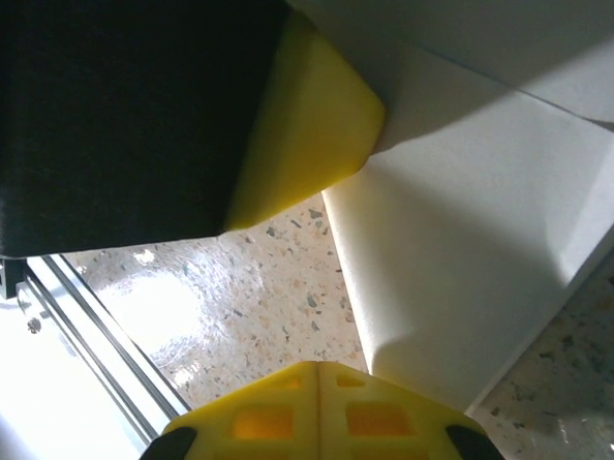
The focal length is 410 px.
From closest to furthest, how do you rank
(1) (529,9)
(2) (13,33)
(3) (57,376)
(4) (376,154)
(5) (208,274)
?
(2) (13,33) → (1) (529,9) → (4) (376,154) → (5) (208,274) → (3) (57,376)

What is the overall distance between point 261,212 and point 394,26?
0.049 metres

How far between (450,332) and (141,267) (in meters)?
0.130

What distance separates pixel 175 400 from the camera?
0.593 feet

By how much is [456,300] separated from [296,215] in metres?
0.047

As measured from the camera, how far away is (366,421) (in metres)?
0.072

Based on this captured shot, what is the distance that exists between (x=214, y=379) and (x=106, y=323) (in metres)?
0.083

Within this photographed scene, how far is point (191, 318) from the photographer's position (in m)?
0.156

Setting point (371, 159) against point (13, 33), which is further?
point (371, 159)

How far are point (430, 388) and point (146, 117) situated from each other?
0.085 metres

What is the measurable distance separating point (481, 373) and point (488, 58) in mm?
65

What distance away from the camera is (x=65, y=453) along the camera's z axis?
0.316 metres

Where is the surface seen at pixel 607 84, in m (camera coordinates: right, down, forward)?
(0.048, -0.023, 0.064)

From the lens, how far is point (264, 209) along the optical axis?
0.219 ft

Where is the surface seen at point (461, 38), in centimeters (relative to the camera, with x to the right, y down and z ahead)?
(2.9, -3.6, 7.5)

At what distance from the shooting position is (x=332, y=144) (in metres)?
0.073

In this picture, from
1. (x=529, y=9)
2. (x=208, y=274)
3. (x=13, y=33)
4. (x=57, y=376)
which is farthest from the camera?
(x=57, y=376)

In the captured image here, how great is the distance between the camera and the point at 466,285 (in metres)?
0.086

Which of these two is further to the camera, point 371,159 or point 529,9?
point 371,159

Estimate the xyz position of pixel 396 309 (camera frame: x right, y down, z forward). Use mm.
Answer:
(22, 19, 98)

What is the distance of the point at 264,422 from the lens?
0.239 feet

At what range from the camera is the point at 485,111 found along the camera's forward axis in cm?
7.6
